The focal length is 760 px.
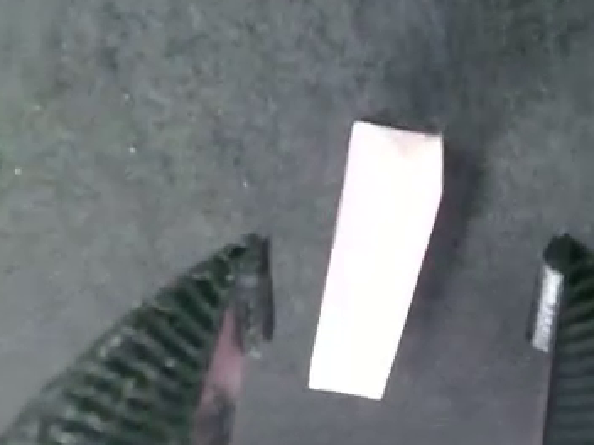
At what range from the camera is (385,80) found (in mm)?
131

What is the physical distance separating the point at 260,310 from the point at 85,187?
0.183 ft

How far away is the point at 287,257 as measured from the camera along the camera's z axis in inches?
6.41

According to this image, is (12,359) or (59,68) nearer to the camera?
(59,68)

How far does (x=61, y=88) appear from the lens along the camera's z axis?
147mm

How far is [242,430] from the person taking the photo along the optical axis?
0.679ft

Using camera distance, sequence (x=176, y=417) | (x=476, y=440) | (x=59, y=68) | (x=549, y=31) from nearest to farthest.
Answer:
(x=176, y=417), (x=549, y=31), (x=59, y=68), (x=476, y=440)

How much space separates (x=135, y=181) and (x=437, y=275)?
6.5 centimetres

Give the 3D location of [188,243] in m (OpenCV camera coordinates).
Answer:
(-0.023, 0.004, 0.167)

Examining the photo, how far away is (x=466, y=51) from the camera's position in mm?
124

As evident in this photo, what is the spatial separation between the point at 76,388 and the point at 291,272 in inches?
2.85

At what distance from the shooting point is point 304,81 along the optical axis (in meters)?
0.134

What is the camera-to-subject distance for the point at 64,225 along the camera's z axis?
0.171m

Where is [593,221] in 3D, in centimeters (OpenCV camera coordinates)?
(5.6, 0.0, 14.1)

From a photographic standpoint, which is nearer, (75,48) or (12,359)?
(75,48)

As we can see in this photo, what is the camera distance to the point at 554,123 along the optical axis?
13.0 centimetres

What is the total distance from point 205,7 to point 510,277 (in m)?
0.080

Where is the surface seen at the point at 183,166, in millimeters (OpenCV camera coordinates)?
(-23, -11, 153)

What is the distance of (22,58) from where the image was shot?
0.144 metres

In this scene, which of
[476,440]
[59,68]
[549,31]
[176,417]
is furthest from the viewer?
[476,440]

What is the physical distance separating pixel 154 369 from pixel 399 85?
6.3 centimetres

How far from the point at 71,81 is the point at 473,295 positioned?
9.1 cm

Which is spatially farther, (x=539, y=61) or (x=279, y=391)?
(x=279, y=391)
